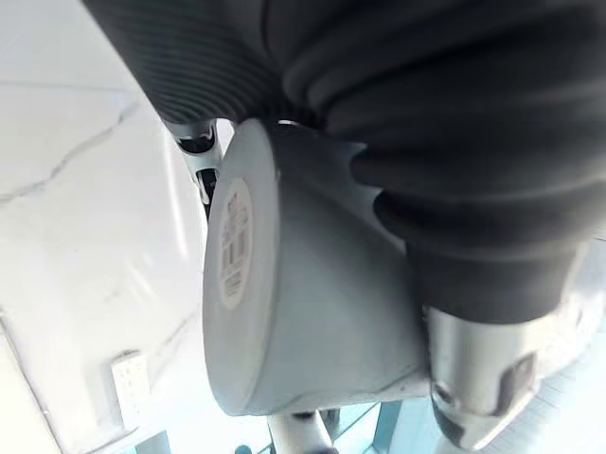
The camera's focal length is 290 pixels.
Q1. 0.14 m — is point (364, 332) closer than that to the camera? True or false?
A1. True

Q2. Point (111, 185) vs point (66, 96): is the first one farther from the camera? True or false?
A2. True

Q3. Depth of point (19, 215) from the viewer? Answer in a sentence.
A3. In this image, the depth of point (19, 215) is roughly 0.481 m.

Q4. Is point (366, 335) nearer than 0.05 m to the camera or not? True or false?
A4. False

